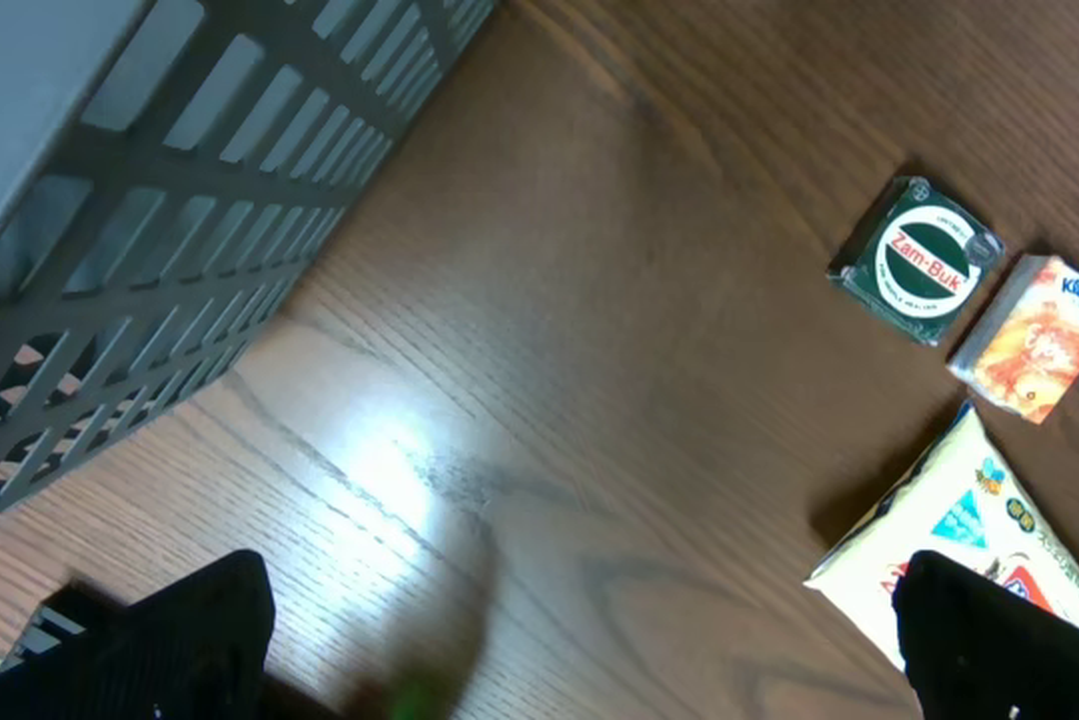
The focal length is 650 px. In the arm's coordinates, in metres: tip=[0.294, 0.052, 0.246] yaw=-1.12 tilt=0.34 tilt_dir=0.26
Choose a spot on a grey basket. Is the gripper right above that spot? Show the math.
Grey basket: pixel (144, 207)
Spot straight below the gripper: (543, 365)
Gap right in the image ~ -0.091 m
Gap up in the image ~ 0.061 m
Image right, in the arm's axes = (cos(yaw), sin(yaw)) = (cos(-1.12), sin(-1.12)) = (0.436, -0.900)
Image up, in the arm's axes = (-sin(yaw), cos(yaw)) = (0.900, 0.436)
Move = gap right * image right + gap up * image up = -0.091 * (0.436, -0.900) + 0.061 * (0.900, 0.436) = (0.015, 0.108) m
Target = tip + move = (0.294, 0.052) + (0.015, 0.108) = (0.309, 0.160) m
Length of the move = sqrt(0.015**2 + 0.108**2) = 0.109 m
Lined up (within 0.02 m)? 0.109 >= 0.02, so no
